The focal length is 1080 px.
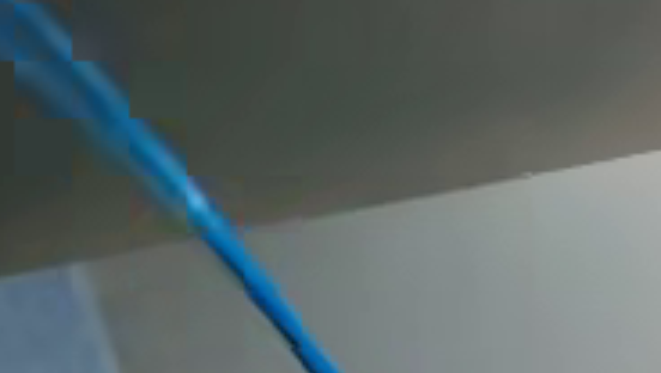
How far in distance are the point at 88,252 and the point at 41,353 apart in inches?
1.50

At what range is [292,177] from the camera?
0.222 meters

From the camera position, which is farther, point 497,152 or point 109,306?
point 109,306

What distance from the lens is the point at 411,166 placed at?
8.63 inches

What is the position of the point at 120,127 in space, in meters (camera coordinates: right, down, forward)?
(-0.041, -0.011, 0.214)

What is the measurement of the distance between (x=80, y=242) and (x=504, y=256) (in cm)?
9.5

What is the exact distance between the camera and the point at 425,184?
0.222 metres

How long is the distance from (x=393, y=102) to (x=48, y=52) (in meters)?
0.064

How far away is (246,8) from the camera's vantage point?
0.197 meters

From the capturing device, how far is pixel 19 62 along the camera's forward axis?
20.5 centimetres

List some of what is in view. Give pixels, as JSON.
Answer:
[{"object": "blue cable", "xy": [224, 252]}]

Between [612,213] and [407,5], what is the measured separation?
0.076m

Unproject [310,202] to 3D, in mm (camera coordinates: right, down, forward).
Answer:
(-4, 3, 225)

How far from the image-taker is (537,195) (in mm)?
237

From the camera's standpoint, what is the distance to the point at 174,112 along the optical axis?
212 mm

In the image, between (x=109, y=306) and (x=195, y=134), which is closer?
(x=195, y=134)

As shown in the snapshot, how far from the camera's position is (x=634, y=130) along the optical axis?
212 millimetres
